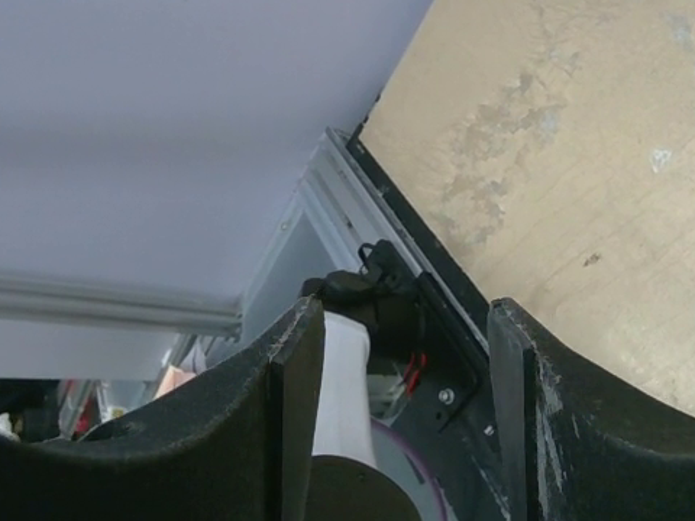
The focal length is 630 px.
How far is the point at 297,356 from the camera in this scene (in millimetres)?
139

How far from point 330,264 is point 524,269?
284 mm

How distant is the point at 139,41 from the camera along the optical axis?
2.068ft

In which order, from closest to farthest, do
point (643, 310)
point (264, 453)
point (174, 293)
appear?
point (264, 453) → point (643, 310) → point (174, 293)

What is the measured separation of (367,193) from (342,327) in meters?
0.285

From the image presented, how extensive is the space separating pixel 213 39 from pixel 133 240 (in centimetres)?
27.0

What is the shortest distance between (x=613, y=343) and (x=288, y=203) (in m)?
0.493

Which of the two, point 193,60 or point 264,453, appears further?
point 193,60

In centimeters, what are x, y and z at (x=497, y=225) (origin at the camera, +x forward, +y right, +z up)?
(54.3, 13.2, 3.1)

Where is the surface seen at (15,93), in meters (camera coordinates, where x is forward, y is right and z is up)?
(0.625, -0.314, 0.159)

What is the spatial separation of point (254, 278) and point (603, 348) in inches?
21.56

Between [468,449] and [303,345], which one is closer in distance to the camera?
[303,345]

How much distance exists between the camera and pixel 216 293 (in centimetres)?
89.3

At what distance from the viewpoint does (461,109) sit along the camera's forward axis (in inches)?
23.69

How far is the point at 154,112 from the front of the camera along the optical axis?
0.684 meters

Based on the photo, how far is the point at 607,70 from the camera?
47.0 cm

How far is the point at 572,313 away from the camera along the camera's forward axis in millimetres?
468

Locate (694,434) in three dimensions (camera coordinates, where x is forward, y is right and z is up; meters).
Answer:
(0.075, 0.043, -0.022)

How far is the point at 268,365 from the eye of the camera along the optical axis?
116 mm

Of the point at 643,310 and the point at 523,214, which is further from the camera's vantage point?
the point at 523,214

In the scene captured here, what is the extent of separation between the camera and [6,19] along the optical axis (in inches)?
22.78

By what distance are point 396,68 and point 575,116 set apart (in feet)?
1.011

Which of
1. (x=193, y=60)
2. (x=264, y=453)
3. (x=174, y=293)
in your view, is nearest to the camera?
(x=264, y=453)
